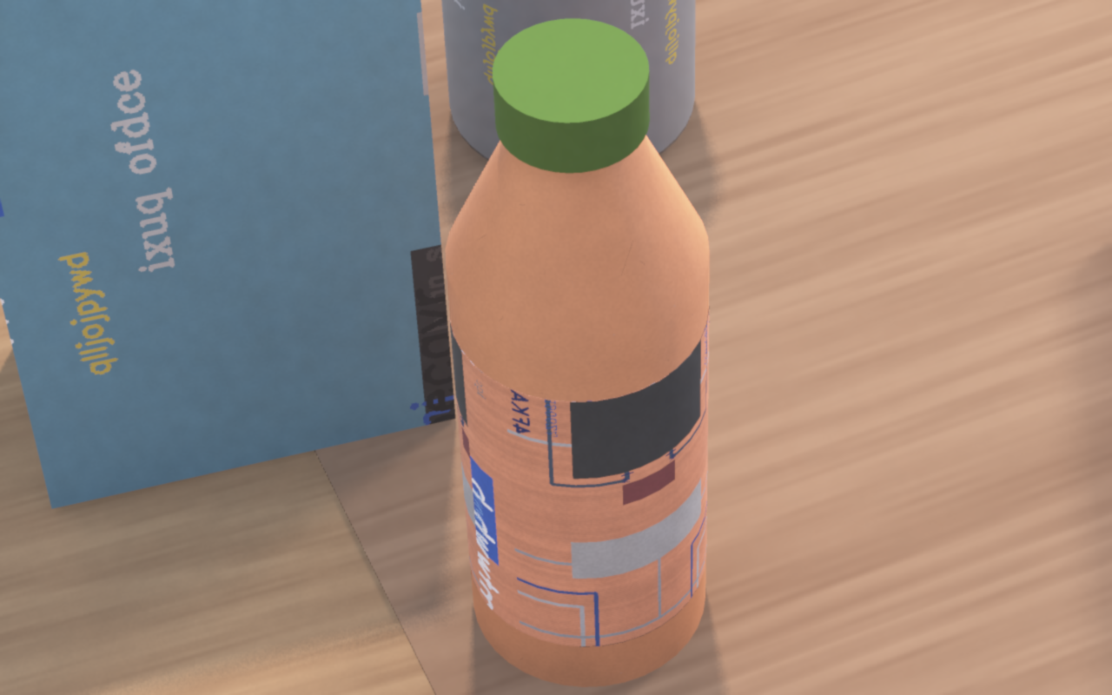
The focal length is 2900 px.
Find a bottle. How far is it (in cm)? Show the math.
Pixel: (581, 367)
Opposite edges: (453, 352), (708, 352)
Size in pixels = 708 - 453 = 255 px
Physical size: about 5.3 cm
Depth = focal length * physical size / size in pixels = 2900 * 5.3 / 255 = 60.3 cm
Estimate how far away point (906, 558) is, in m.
0.675
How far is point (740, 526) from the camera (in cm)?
68.3
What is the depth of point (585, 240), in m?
0.562
